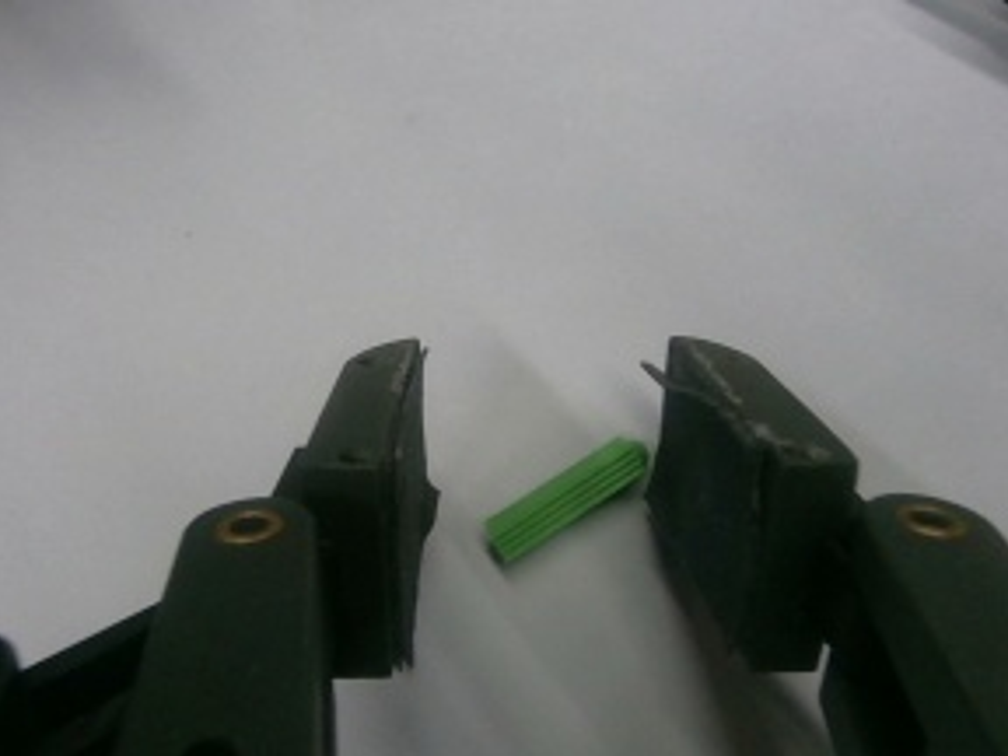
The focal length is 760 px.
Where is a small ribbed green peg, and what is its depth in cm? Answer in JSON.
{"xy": [565, 502], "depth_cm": 10.6}
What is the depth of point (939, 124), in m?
0.126
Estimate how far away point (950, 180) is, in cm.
12.1
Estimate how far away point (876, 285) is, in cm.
11.6
